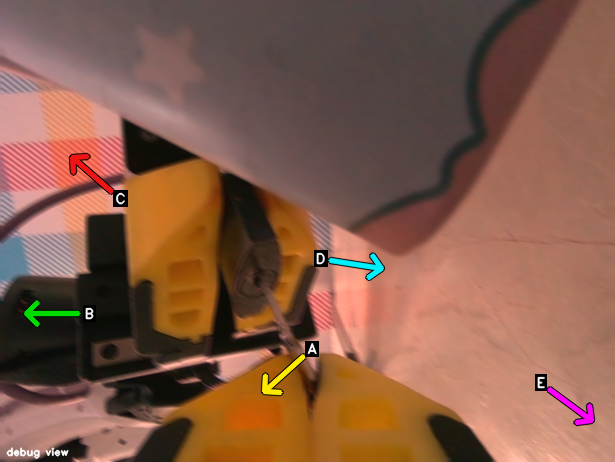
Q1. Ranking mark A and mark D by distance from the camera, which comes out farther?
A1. Mark D

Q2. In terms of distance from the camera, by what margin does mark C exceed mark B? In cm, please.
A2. 51 cm

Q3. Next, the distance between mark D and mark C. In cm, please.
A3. 63 cm

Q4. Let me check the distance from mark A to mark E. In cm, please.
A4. 12 cm

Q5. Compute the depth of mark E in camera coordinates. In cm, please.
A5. 13 cm

